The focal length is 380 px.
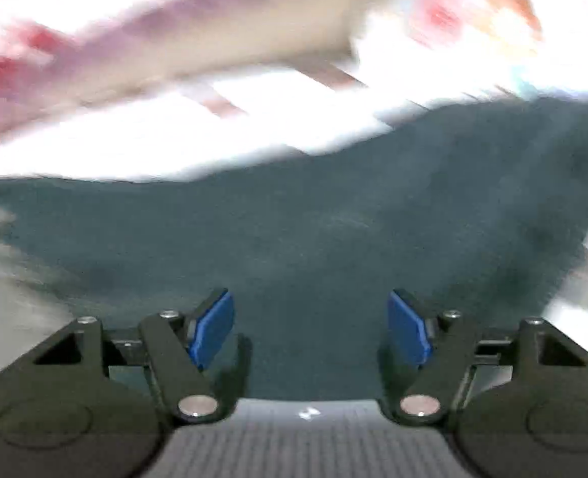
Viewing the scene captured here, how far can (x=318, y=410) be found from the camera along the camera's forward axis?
6.3 centimetres

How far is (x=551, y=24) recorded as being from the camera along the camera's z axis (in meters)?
0.48

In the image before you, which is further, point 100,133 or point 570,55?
point 570,55

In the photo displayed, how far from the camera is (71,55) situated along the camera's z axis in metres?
0.33

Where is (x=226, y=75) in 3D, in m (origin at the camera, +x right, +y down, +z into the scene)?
(-0.092, -0.219, 0.468)

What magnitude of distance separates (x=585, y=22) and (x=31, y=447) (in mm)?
798

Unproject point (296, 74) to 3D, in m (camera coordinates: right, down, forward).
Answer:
(0.002, -0.230, 0.494)

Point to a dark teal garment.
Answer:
(303, 220)

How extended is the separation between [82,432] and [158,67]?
46.0 centimetres

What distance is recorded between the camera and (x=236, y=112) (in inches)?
15.99

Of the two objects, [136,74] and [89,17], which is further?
[136,74]

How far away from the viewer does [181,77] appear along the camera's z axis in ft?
1.47

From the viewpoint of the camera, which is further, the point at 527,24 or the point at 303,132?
the point at 527,24

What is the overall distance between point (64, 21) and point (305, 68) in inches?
13.57

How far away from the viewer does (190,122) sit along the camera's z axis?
1.257ft

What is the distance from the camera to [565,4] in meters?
0.44

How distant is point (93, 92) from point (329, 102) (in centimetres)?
29.6

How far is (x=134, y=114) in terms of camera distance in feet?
1.25
